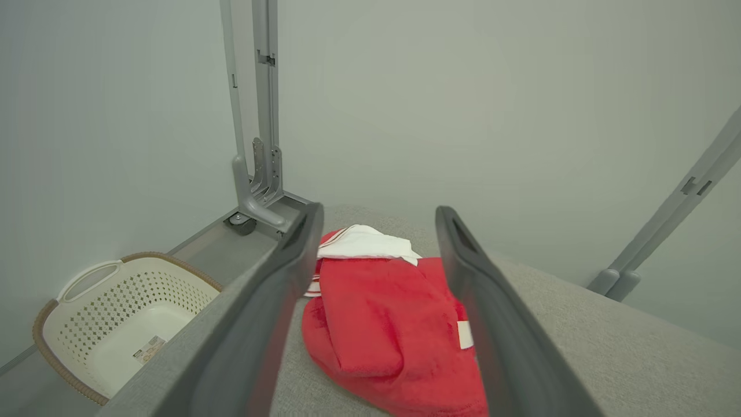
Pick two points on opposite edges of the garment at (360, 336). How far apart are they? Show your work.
Actual size ~ 14.2 cm
Endpoints: (303, 337), (459, 336)
Apparent size = sqrt((459 - 303)**2 + (337 - 336)**2) = 156 px
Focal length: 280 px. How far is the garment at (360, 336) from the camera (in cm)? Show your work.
Distance from the camera = focal length * actual size / apparent size = 280 * 14.2 / 156 = 25.5 cm
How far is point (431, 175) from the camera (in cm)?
70.9
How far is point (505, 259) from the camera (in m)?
0.437
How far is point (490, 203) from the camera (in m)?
0.684
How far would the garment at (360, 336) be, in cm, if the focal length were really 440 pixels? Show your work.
Distance from the camera = focal length * actual size / apparent size = 440 * 14.2 / 156 = 40.1 cm
